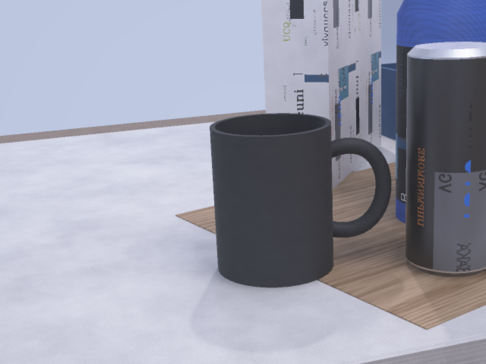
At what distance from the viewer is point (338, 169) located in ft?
2.140

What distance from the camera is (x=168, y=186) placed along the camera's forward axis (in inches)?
26.76

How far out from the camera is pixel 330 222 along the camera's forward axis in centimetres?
46.0

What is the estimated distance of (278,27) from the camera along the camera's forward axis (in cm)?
61.6

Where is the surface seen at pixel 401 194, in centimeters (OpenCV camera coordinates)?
(11.4, 0.9, 54.7)

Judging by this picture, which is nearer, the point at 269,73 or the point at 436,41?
the point at 436,41

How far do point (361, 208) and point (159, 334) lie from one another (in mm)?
242

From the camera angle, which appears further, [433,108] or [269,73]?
[269,73]

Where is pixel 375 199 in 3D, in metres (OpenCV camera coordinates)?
(0.082, 0.011, 0.467)

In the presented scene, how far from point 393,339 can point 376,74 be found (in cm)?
42.4

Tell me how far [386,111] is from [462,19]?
1.110ft

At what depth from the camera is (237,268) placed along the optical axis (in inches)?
17.81

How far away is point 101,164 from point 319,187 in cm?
38.3

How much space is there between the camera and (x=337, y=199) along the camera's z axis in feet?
2.012

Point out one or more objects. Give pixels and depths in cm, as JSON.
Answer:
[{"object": "can", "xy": [446, 158], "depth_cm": 42.8}]

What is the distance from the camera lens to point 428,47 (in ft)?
1.418

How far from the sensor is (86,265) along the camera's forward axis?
0.499m

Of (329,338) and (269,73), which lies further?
(269,73)
